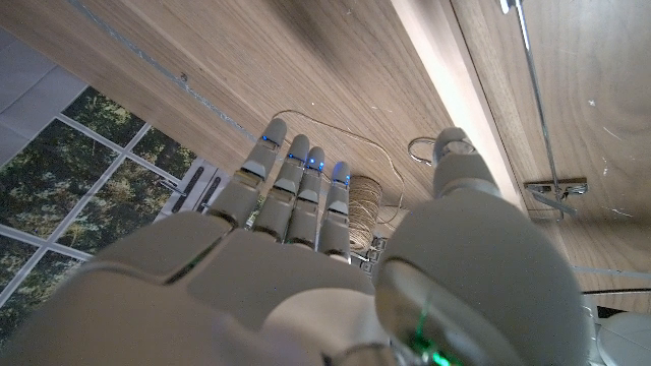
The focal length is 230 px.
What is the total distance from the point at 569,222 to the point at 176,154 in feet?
2.513

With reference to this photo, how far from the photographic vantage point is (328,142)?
350 mm

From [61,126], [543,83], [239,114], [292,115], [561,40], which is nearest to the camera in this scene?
[561,40]

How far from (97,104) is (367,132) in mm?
586

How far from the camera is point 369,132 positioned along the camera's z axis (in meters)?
0.299

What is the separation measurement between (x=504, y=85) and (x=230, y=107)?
35.3cm

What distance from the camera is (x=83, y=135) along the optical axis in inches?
18.28

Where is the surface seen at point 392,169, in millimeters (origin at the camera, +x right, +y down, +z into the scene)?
(97, -31, 351)

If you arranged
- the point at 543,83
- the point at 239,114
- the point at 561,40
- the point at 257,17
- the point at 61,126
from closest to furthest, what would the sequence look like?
the point at 561,40 < the point at 543,83 < the point at 257,17 < the point at 239,114 < the point at 61,126

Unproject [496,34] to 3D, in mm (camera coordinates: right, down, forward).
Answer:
(124, -107, 167)

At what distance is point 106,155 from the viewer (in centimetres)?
48.1

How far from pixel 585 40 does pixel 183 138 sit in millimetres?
642

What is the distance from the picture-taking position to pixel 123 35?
12.04 inches

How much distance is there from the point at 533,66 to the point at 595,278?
47.4 centimetres

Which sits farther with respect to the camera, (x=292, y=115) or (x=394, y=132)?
(x=292, y=115)

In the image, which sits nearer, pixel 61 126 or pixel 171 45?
pixel 171 45

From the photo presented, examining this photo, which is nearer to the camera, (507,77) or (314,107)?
(507,77)

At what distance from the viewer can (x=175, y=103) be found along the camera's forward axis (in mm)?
410

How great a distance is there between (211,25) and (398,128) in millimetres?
235

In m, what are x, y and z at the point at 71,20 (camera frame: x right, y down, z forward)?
(-0.364, -0.222, 0.319)

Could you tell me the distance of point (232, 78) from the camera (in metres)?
0.305

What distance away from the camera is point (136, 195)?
50.2 centimetres

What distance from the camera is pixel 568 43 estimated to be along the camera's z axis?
15.8cm
